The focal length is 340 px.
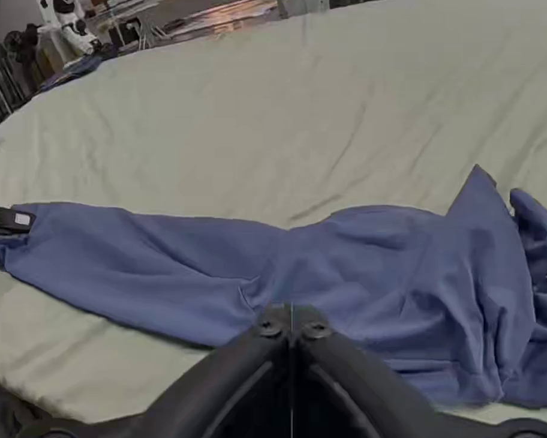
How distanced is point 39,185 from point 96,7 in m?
5.740

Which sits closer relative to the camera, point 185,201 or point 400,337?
point 400,337

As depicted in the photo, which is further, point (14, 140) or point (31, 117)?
point (31, 117)

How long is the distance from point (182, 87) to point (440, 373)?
68.5 cm

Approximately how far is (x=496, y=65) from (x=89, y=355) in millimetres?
634

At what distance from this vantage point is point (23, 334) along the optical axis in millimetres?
292

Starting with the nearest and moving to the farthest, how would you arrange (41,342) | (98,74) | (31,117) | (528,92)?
1. (41,342)
2. (528,92)
3. (31,117)
4. (98,74)

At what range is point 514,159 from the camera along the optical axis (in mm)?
281

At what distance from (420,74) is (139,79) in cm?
71.0

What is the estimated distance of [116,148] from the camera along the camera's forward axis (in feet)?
1.754

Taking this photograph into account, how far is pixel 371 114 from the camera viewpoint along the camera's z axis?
1.334 feet

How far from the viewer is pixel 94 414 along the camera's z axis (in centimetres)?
22.4

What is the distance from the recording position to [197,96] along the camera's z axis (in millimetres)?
603

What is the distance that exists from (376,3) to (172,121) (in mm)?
737

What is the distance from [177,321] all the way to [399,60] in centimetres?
51.1

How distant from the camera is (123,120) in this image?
24.49 inches

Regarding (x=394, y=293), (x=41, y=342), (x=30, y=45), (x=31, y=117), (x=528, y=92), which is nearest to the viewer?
(x=394, y=293)

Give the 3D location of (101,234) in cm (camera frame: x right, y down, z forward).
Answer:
(-18.5, 2.3, 34.2)

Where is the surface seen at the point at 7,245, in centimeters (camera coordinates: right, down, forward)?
(-35.6, 5.1, 37.2)

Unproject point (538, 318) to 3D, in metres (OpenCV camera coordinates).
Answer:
(0.164, 0.072, 0.169)

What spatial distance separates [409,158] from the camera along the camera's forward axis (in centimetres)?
33.0

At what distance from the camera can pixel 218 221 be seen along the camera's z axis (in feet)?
1.022

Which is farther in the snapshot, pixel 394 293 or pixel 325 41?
pixel 325 41
